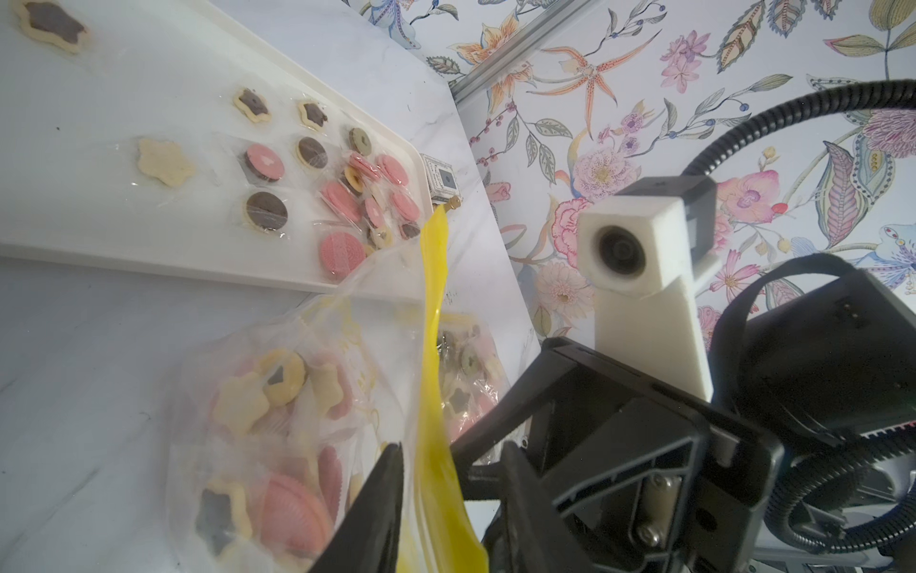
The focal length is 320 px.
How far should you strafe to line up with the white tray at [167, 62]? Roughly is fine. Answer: The lateral offset of the white tray at [167, 62] from the gripper fingertips is 21 cm to the left.
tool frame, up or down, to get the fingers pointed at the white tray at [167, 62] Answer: To aim directly at the white tray at [167, 62], the end effector must shift, in its own frame, up.
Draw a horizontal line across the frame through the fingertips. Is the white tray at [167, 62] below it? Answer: No.
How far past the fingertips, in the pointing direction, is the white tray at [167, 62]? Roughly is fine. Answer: The fingertips would come level with the white tray at [167, 62] after a forward move of 22 cm.
